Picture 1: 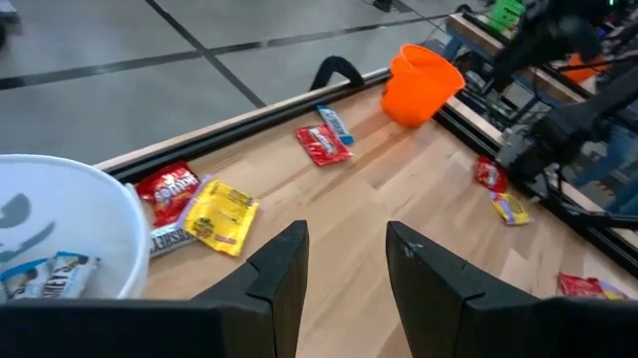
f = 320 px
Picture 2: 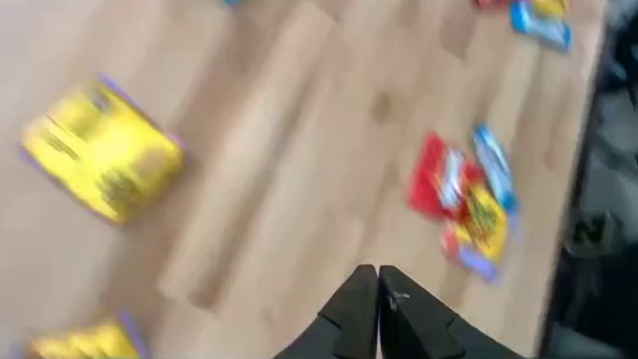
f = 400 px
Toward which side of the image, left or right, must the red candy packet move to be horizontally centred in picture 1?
right
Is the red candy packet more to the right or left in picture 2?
right
